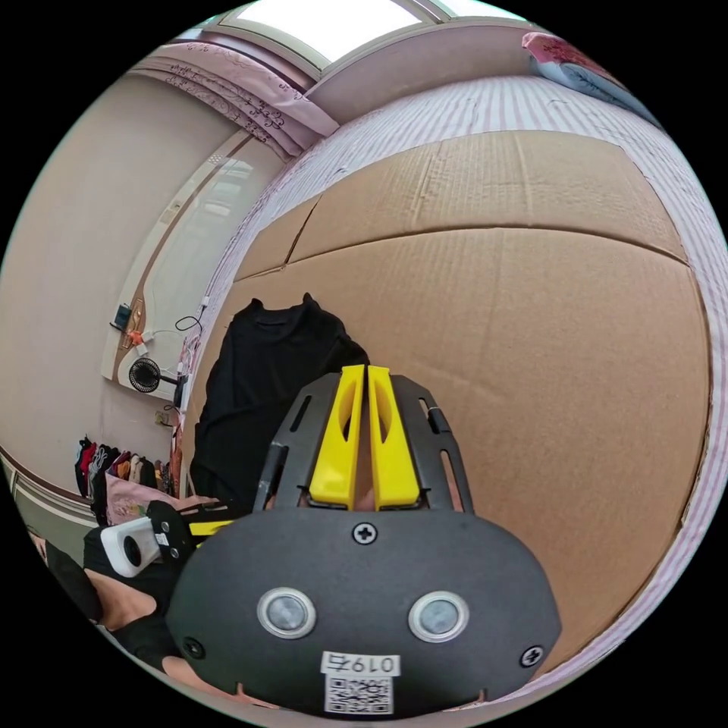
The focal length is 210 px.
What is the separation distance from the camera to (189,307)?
53.91 inches

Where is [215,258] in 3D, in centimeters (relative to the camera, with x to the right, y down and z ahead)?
(-124.6, -96.5, 142.5)

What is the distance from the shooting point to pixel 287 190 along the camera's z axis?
1158 mm

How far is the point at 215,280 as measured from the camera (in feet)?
4.55

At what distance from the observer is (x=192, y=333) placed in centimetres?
134.7

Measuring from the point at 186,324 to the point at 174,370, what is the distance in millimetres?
383

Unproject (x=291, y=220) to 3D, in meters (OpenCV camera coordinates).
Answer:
(-0.357, -0.770, 0.901)

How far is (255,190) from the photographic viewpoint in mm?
1465

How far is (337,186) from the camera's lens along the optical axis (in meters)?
0.75

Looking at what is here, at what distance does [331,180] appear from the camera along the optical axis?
2.724 feet

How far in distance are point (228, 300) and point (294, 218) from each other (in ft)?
1.97

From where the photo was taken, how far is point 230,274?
48.73 inches

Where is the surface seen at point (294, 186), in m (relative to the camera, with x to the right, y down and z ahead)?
(-0.468, -1.290, 1.119)

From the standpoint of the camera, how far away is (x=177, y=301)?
4.196 feet

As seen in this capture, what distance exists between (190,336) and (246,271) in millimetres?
807
